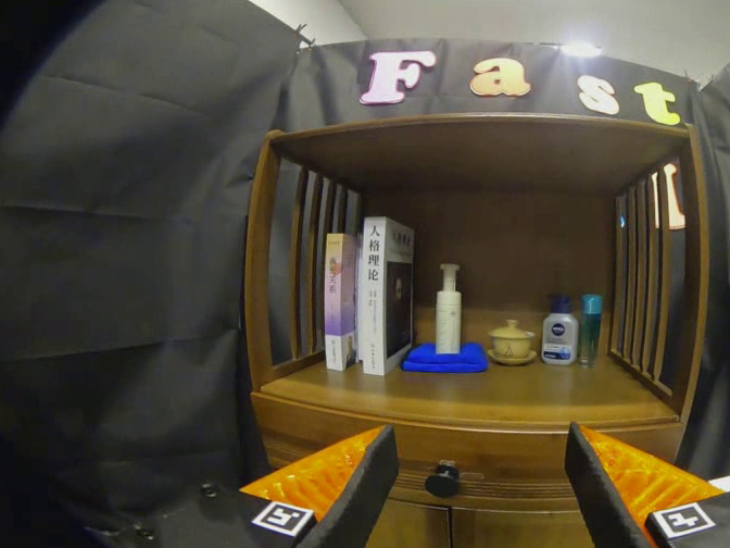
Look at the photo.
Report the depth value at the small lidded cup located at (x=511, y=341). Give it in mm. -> 532 mm
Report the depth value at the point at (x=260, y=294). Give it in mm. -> 467 mm
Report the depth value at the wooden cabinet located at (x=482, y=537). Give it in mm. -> 307 mm
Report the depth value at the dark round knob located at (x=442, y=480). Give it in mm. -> 312 mm
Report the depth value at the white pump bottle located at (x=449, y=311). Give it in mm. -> 587 mm
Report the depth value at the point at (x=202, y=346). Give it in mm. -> 897 mm
